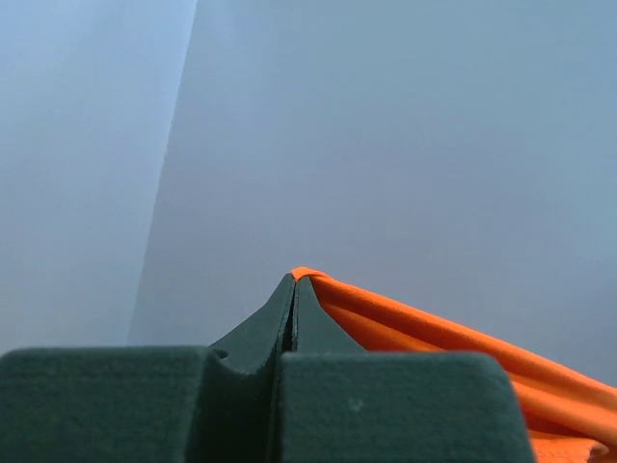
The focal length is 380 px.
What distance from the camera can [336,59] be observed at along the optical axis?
0.711m

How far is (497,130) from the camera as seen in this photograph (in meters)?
0.677

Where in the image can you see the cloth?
(434, 338)

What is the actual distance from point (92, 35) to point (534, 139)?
76.1 cm

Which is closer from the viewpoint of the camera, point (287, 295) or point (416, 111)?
point (287, 295)

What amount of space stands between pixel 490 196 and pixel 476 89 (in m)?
0.195

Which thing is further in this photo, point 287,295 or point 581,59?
point 581,59

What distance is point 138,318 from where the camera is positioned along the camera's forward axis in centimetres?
86.2

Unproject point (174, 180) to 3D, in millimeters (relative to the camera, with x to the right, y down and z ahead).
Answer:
(-291, -119, 802)

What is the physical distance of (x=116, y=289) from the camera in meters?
0.784

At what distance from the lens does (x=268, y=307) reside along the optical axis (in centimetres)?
10.8

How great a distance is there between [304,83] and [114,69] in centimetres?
33.5

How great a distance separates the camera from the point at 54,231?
61.1cm

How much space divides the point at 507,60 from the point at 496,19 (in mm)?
73

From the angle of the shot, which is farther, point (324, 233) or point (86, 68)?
point (324, 233)

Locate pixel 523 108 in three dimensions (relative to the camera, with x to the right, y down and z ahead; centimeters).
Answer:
(37.6, -22.8, 66.4)

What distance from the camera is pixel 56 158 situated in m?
0.582

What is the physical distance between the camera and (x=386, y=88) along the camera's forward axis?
70.2 cm
